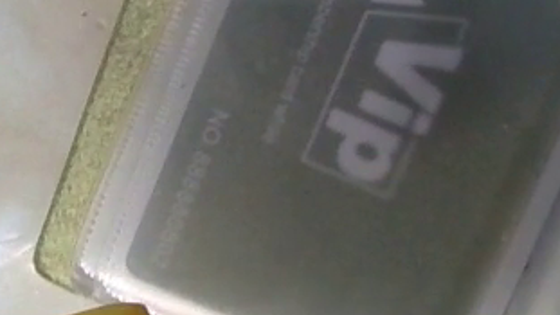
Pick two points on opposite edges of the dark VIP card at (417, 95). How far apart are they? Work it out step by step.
Real span: about 5.4 cm
Opposite edges: (227, 12), (548, 152)
Span in pixels = sqrt((548 - 227)^2 + (152 - 12)^2) = 350 px
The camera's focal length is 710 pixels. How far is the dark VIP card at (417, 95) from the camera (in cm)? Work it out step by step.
Depth = focal length * real span / span in pixels = 710 * 5.4 / 350 = 11.0 cm
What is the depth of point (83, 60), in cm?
11.6
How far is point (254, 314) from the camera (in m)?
0.113
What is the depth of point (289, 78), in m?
0.109
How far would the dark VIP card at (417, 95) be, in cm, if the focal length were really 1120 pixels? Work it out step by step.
Depth = focal length * real span / span in pixels = 1120 * 5.4 / 350 = 17.3 cm
